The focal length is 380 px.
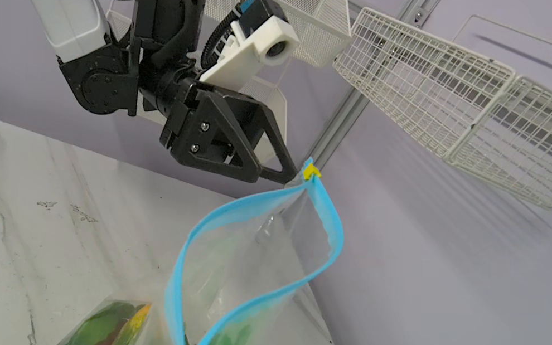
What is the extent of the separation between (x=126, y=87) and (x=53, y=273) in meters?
0.237

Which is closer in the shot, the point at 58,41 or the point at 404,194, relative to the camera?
the point at 58,41

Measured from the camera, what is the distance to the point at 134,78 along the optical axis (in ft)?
1.196

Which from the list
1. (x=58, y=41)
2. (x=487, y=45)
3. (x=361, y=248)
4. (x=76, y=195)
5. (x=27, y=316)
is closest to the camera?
(x=58, y=41)

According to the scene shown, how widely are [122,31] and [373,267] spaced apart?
498 mm

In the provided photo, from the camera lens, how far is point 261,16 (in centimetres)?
33.0

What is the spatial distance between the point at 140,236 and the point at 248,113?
29.0cm

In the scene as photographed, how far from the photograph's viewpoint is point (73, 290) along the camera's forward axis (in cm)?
40.8

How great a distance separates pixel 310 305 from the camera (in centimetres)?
65.5

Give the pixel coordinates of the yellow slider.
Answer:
(309, 169)

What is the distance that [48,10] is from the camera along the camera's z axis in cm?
30.7

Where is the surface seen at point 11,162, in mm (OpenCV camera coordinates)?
(-413, -17, 511)

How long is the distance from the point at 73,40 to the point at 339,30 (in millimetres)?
353

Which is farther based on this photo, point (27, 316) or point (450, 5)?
point (450, 5)

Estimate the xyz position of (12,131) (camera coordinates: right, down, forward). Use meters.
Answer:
(-0.454, -0.069, 0.565)

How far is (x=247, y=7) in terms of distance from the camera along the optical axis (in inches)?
13.63

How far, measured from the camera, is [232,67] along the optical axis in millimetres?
350

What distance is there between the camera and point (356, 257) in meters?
0.683
